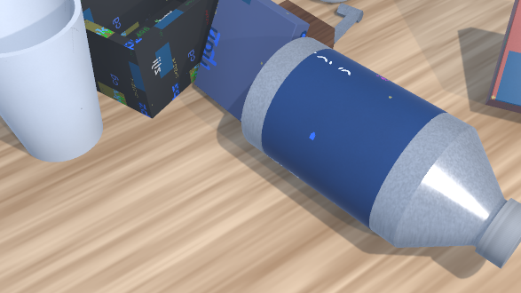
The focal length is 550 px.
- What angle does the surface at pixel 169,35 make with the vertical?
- 0 degrees
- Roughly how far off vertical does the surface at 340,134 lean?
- 47 degrees
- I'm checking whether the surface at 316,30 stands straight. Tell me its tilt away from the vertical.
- 90 degrees
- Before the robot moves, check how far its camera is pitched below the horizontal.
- 49 degrees
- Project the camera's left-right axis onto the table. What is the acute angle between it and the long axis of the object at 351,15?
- 55 degrees
